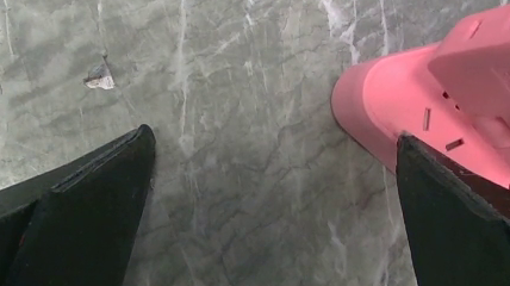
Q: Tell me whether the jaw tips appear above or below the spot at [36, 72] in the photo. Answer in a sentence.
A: In the photo, the jaw tips are below the spot at [36, 72].
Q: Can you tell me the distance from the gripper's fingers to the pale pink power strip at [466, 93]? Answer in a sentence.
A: Measured from the fingertips, the pale pink power strip at [466, 93] is 6.0 centimeters away.
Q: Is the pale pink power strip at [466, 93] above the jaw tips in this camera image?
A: Yes.
